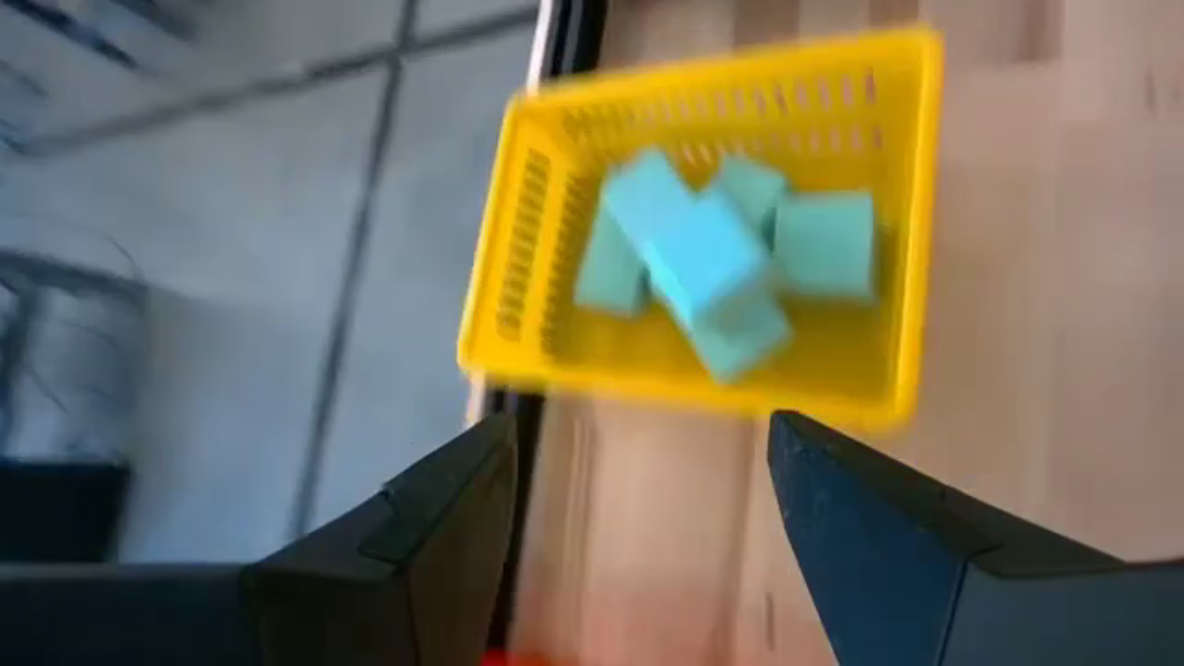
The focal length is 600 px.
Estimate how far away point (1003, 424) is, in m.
0.183
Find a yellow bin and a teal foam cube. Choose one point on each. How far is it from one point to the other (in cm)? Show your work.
Yellow bin: pixel (820, 108), depth ≈ 19.9 cm
Teal foam cube: pixel (733, 343), depth ≈ 20.1 cm
Gap across the image ≈ 8.4 cm
Depth gap = 20.1 - 19.9 = 0.2 cm
Straight-line distance = sqrt(gap across the image^2 + depth gap^2) = sqrt(8.4^2 + 0.2^2) = 8.4 cm
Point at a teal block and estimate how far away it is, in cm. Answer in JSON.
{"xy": [824, 237], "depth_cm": 19.6}
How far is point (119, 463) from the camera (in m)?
2.163
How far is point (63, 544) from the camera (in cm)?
201.0
